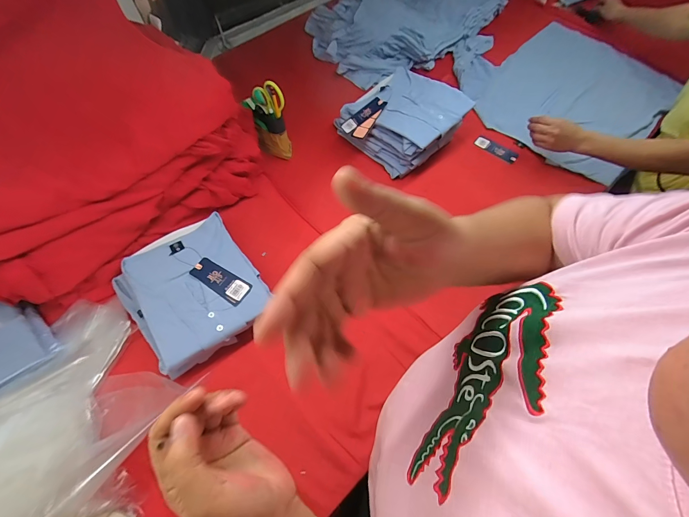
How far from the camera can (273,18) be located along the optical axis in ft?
4.62

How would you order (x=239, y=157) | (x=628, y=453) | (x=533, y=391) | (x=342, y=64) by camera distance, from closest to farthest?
1. (x=628, y=453)
2. (x=533, y=391)
3. (x=239, y=157)
4. (x=342, y=64)

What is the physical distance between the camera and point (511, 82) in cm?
109.7

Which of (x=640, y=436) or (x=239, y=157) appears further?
(x=239, y=157)

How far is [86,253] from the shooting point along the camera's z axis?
0.65m

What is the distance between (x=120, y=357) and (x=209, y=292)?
0.23 metres

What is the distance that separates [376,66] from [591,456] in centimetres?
112.9

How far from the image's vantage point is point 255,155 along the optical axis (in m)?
0.79

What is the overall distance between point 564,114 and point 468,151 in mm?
472

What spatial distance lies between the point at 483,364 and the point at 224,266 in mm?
524

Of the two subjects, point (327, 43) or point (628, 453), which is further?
point (327, 43)

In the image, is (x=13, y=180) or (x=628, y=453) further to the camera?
(x=13, y=180)

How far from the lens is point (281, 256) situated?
76.4cm

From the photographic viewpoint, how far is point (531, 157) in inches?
35.77

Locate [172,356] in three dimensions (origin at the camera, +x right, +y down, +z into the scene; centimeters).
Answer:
(-30.2, 17.2, 57.2)

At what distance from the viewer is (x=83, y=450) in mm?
518

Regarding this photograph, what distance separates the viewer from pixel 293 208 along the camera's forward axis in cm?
81.8

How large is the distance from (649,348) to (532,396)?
74 mm

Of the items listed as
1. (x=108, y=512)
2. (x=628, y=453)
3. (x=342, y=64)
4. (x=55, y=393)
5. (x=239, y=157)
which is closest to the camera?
(x=628, y=453)

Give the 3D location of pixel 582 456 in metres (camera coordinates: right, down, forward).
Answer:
(0.129, 0.108, 0.177)

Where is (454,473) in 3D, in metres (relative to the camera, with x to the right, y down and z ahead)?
(0.077, 0.150, 0.228)

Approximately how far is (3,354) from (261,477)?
643 mm

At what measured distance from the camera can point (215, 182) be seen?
29.63 inches
